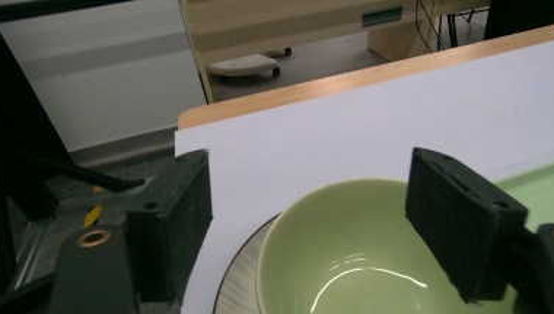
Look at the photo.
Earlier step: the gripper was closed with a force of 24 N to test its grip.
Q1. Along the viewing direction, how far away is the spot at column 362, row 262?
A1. 0.215 m

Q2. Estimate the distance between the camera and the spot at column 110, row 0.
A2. 0.876 m

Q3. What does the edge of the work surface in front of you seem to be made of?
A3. Wood or wood-look material

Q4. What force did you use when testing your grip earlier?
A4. You used a force of 24 N.

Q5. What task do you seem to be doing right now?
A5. You seem to be reaching with an open gripper to handle the tableware in front of you.

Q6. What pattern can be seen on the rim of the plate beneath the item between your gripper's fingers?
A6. Fine ridges or radiating lines

